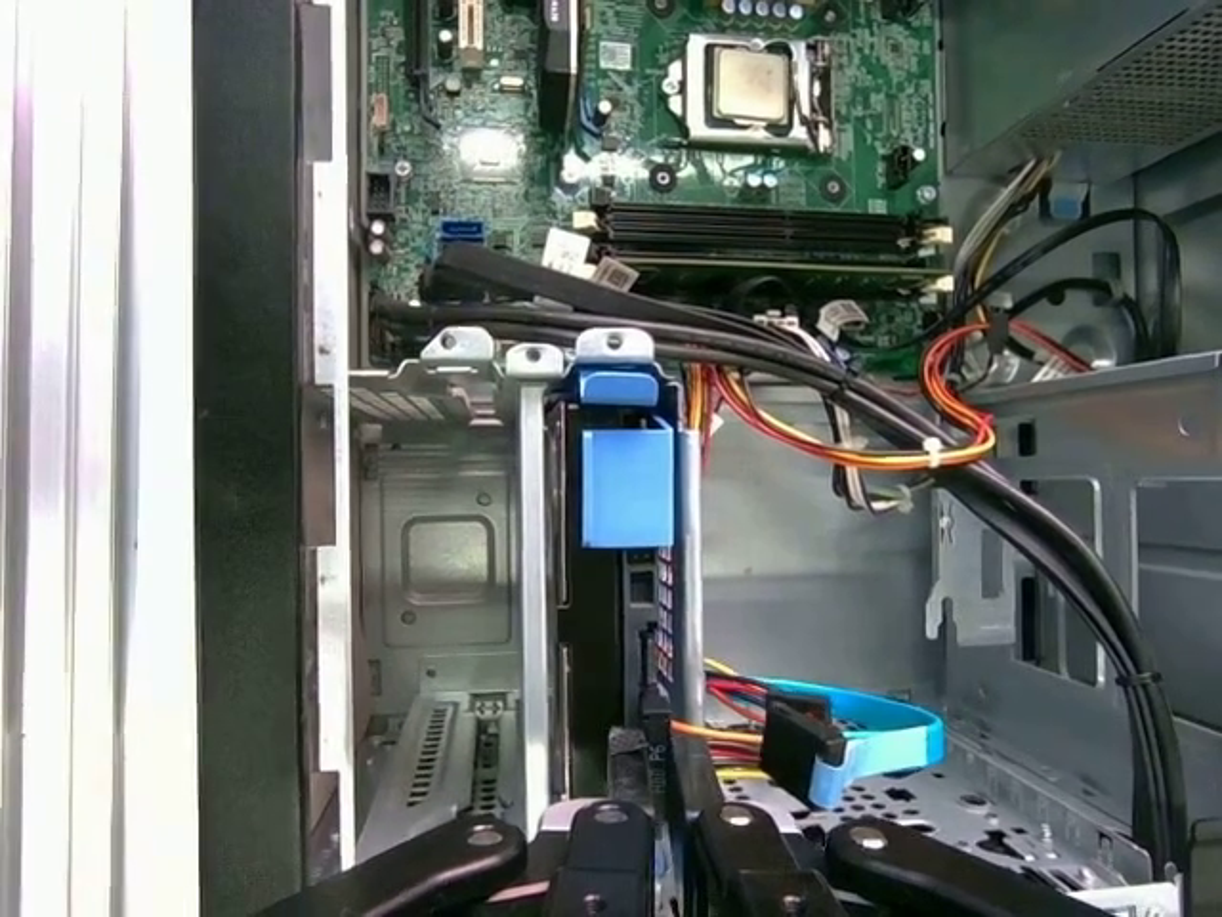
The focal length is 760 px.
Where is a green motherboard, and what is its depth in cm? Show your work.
Position in the image: (464, 153)
Opposite edges: (365, 149), (936, 149)
Size in the image = 936 − 365 = 571 px
Actual size ≈ 24.5 cm
Depth = focal length × actual size / size in the image = 760 × 24.5 / 571 = 32.6 cm
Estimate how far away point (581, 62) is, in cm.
29.8
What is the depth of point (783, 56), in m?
0.315
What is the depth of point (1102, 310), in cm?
35.3
